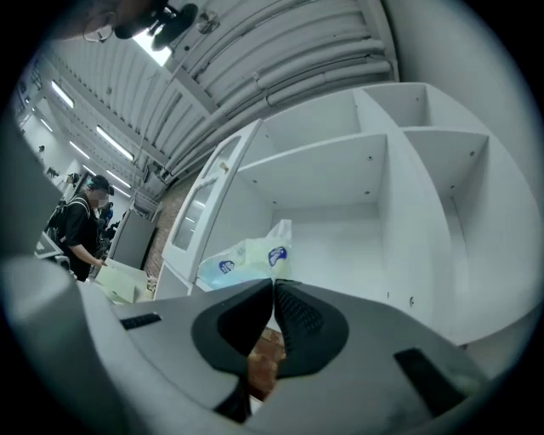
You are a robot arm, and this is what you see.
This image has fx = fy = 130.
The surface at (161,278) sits 355 mm from the camera.
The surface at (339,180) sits 300 mm from the camera.
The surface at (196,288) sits 242 mm from the camera.
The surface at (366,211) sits 341 mm from the camera.
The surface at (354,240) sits 332 mm from the camera.
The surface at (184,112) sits 1245 mm from the camera.
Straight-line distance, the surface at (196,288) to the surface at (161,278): 273 mm.
